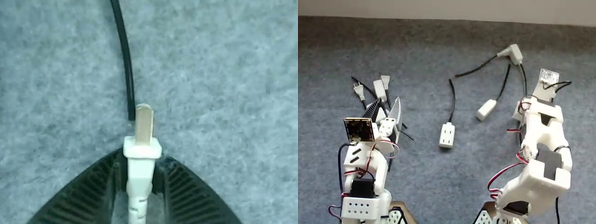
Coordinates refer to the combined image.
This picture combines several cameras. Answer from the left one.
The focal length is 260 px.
Question: For the log: distance between pixel (156, 102) and the white two-prong plug near (141, 147) in cm? Round it.
Answer: 4 cm

Question: I need the actual distance from pixel (239, 95) to pixel (248, 176), not the on-screen one. Use cm. Round it.
Answer: 5 cm

Question: If I'm looking through this camera, how far away is the white two-prong plug near (141, 147) in cm? Round it.
Answer: 12 cm

